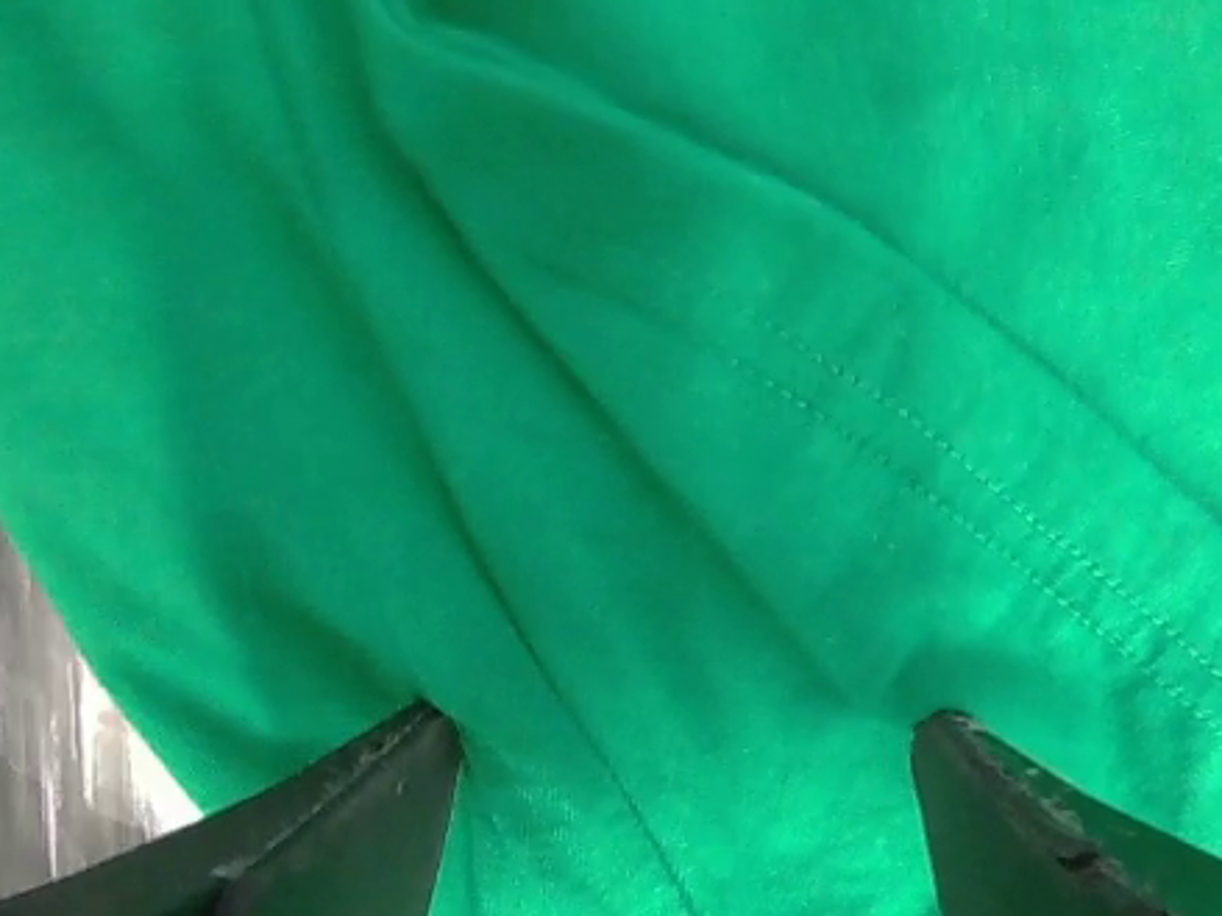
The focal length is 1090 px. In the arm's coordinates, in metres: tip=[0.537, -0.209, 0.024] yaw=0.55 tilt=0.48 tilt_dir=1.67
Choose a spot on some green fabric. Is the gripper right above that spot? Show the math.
Green fabric: at (683, 346)
Going straight down, the gripper lands at: (677, 725)
Gap right in the image ≈ -0.001 m
Gap up in the image ≈ 0.052 m
Image right, in the arm's axes = (cos(yaw), sin(yaw)) = (cos(0.55), sin(0.55)) = (0.853, 0.523)
Image up, in the arm's axes = (-sin(yaw), cos(yaw)) = (-0.523, 0.853)
Move = gap right × image right + gap up × image up = -0.001 × (0.853, 0.523) + 0.052 × (-0.523, 0.853) = (-0.028, 0.044) m
Target = tip + move = (0.537, -0.209) + (-0.028, 0.044) = (0.509, -0.165) m
Length of the move = √((-0.028)² + 0.044²) = 0.052 m
Lined up (within 0.02 m)? 0.052 ≥ 0.02, so no
